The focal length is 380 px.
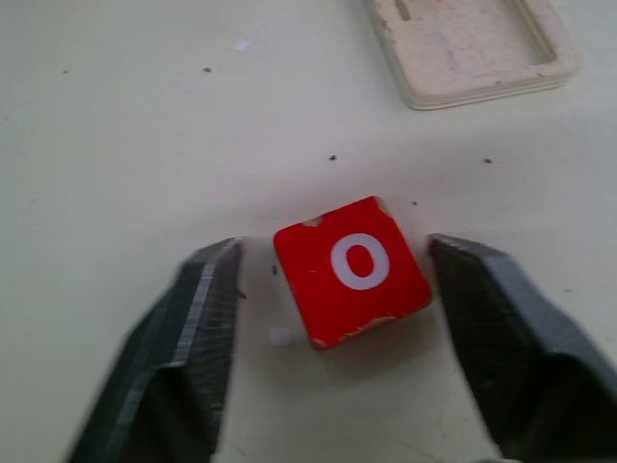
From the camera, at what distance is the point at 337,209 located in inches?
3.89

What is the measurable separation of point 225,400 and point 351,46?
113 millimetres

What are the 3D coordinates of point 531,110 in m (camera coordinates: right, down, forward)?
(0.070, -0.037, 0.116)

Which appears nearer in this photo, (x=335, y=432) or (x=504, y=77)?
(x=335, y=432)

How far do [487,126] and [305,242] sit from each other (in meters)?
0.068

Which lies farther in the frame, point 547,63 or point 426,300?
point 547,63

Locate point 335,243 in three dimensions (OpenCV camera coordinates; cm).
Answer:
(0.8, 0.3, 9.5)

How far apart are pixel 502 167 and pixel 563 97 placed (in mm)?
33

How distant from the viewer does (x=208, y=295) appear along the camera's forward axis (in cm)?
7.5

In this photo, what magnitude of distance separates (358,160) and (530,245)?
0.173 ft

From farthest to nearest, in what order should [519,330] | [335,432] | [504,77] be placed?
[504,77] > [335,432] > [519,330]

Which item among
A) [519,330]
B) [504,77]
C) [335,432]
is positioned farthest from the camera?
[504,77]

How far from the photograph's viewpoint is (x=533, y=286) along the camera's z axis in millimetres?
69

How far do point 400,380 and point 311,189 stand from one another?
0.184ft

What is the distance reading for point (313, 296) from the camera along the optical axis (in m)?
0.090

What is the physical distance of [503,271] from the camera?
0.073 m

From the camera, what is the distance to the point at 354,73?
12.3 centimetres

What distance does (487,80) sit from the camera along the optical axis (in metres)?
0.119

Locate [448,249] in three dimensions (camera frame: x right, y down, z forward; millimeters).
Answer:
(35, 5, 91)

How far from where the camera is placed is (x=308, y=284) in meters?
0.091

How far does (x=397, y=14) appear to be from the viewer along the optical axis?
12.8cm

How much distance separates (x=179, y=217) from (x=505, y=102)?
0.344 ft
